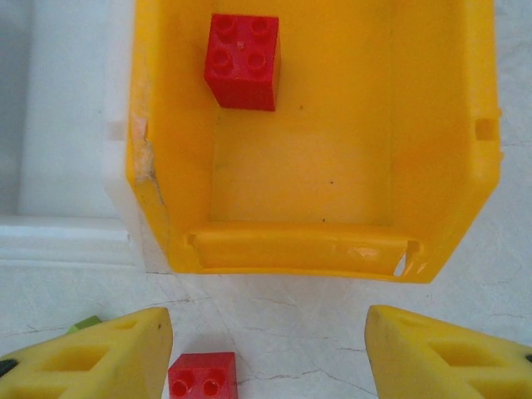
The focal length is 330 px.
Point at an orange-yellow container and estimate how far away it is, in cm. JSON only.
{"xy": [432, 125], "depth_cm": 12.7}
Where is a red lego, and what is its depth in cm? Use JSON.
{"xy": [202, 384], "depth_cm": 15.9}
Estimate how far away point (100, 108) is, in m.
0.20
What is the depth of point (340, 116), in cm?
18.0
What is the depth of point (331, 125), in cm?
18.1
